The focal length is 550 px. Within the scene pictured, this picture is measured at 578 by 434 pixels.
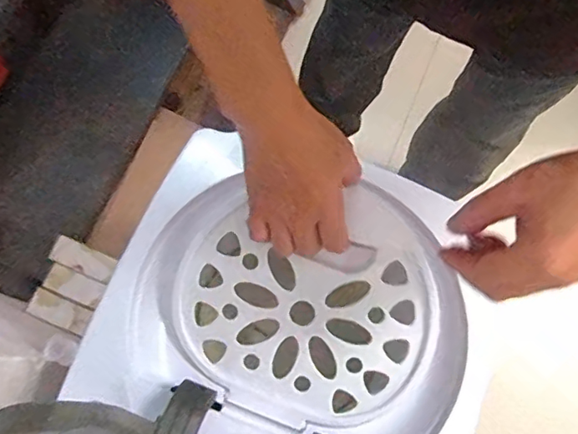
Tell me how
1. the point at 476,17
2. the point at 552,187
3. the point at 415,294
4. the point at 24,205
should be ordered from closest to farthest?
1. the point at 552,187
2. the point at 415,294
3. the point at 476,17
4. the point at 24,205

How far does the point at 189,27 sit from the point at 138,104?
0.66 metres

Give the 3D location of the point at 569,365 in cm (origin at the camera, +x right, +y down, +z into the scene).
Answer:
(56.1, 29.8, 110.8)

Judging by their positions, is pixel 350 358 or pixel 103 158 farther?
pixel 103 158

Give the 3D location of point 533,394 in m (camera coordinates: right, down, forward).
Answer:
(0.480, 0.349, 1.089)

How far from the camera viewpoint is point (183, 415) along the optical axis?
450 millimetres

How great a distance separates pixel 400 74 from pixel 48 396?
3.126 ft

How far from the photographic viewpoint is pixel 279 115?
0.41 m

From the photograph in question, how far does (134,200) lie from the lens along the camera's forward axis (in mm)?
985

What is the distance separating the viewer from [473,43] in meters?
0.59

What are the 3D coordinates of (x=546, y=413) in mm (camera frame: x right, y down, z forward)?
(501, 382, 1077)

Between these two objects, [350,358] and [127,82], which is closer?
[350,358]

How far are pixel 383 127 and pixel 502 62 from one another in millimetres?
624

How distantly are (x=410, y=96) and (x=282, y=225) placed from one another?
84.8 centimetres

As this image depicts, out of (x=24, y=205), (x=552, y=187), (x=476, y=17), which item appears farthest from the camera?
(x=24, y=205)

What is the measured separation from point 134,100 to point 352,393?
0.70 metres

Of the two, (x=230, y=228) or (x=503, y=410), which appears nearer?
(x=230, y=228)

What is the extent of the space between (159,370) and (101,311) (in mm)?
75

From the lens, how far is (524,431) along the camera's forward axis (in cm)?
106.7

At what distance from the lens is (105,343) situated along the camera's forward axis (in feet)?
1.62

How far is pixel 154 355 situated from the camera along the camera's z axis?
505mm

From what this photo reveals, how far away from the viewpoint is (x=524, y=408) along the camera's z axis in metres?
1.08

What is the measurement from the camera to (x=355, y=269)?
1.634 feet
